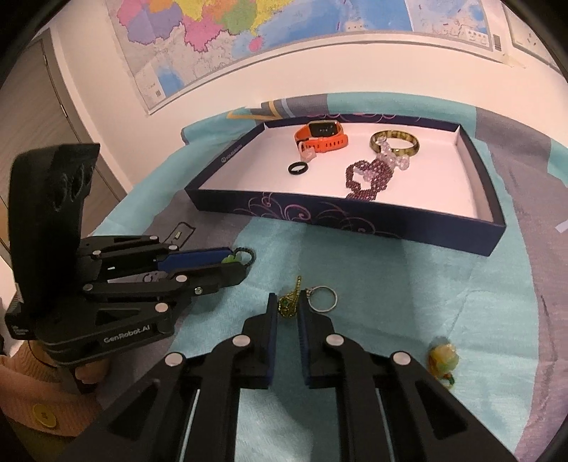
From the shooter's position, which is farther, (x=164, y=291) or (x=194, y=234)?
(x=194, y=234)

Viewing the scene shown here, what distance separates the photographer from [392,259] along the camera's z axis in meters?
0.133

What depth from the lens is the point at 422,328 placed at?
0.323 feet

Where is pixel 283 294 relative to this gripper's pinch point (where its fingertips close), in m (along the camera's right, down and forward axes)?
(-0.003, -0.004, 0.012)

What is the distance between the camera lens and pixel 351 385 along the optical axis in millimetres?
55

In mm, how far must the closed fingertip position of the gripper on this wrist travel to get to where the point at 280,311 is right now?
6

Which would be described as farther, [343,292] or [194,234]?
[194,234]

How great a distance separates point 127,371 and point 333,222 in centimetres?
21.5

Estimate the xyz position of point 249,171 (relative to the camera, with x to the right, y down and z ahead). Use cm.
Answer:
(-4.6, -9.4, 26.2)

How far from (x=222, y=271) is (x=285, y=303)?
0.048m

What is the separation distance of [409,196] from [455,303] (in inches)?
4.00

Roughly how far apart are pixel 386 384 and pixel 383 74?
1.275 feet

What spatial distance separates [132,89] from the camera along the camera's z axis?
471 mm

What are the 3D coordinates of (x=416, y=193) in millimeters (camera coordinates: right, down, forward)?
(116, -46, 164)

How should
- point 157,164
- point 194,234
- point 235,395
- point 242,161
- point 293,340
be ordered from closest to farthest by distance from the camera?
point 235,395 → point 293,340 → point 194,234 → point 242,161 → point 157,164

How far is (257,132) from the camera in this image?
0.310 metres

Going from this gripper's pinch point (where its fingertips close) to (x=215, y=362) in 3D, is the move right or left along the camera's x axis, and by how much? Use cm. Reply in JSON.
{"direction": "left", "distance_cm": 2.6}

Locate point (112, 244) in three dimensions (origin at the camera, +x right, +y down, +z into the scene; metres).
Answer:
(-0.137, -0.001, 0.131)

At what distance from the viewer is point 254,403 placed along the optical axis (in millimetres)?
98

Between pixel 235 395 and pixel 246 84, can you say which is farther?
pixel 246 84

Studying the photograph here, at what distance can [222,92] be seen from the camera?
0.398m

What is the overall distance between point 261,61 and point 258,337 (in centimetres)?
45.4

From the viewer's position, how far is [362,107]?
28.8 centimetres

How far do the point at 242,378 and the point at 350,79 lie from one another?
40.6 cm

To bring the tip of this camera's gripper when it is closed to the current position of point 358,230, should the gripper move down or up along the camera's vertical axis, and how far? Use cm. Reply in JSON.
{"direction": "up", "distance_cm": 4.8}

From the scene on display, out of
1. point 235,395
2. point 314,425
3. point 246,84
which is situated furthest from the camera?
point 246,84

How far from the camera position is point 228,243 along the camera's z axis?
18.9cm
